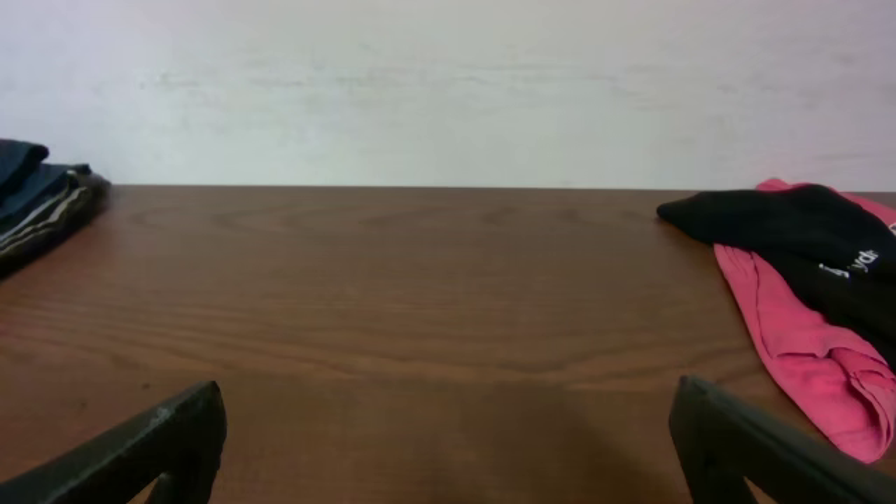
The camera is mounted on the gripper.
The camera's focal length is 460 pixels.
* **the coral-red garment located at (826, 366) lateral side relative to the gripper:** right
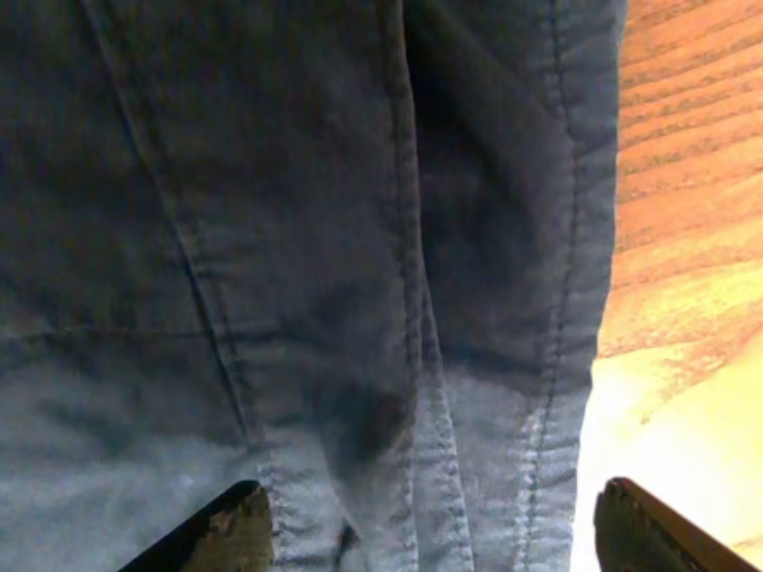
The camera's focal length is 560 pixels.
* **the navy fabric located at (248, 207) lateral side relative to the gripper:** left
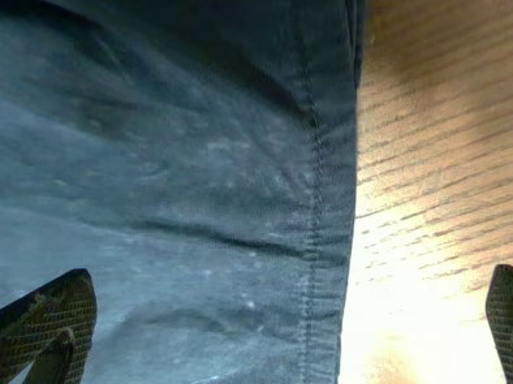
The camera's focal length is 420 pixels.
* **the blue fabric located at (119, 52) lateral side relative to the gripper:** left
